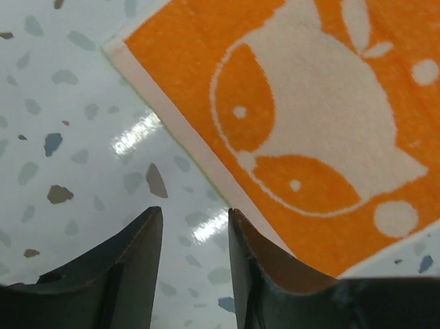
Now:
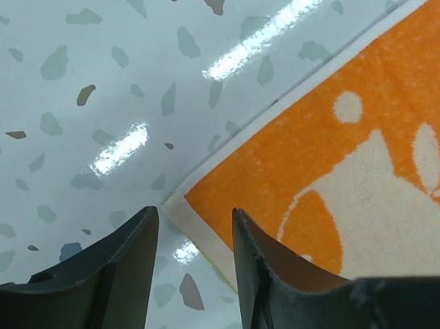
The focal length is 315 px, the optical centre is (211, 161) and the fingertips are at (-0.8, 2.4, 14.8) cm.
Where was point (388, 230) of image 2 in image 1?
[319, 88]
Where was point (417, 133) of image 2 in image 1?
out of view
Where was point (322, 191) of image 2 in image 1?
[253, 44]
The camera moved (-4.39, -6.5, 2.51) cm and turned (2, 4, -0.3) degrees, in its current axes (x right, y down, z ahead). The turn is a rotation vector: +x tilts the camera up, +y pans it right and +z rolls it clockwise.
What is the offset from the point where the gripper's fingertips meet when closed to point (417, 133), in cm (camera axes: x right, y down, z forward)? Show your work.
Match in image 1: out of view, so can't triangulate
Estimated depth ≈ 18.6 cm
Right of the camera = (x - centre x) * depth / focal length = (417 - 211) * 18.6 / 315 = 12.2 cm
Down from the camera = (y - centre y) * depth / focal length = (133 - 161) * 18.6 / 315 = -1.7 cm
From the fingertips = (right, down, depth) - fingertips = (12.2, -1.7, 18.6) - (-0.8, 2.4, 14.8) = (13.0, -4.1, 3.8) cm
Would closing now pinch that exact spot? no
